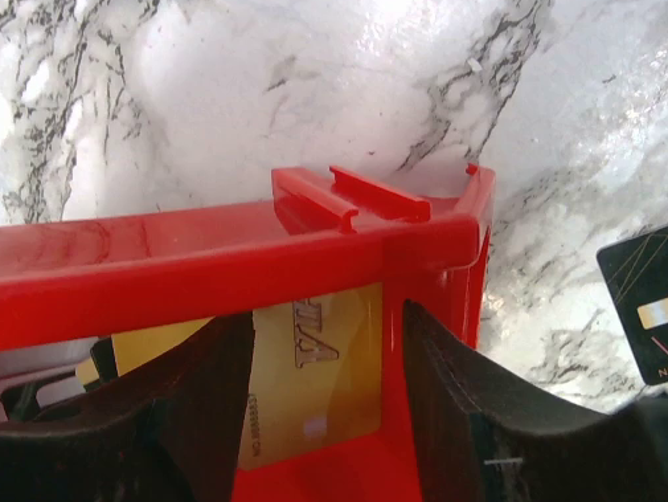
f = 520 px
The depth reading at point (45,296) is 8.5 cm.
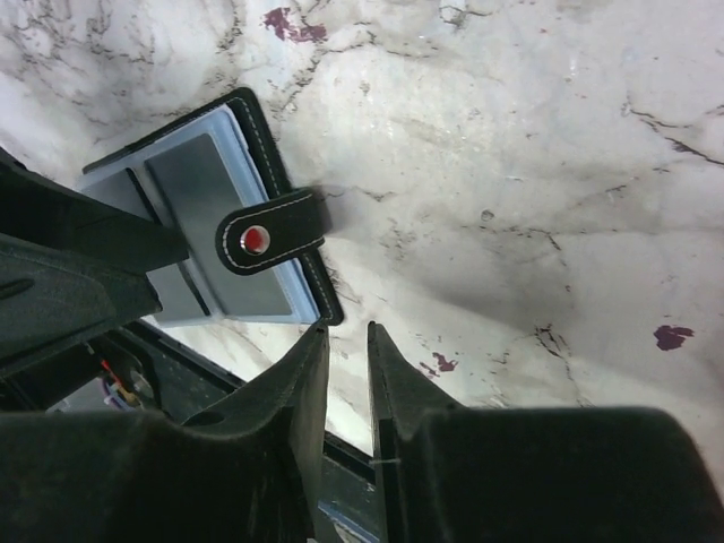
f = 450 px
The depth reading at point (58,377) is 38.8 cm.
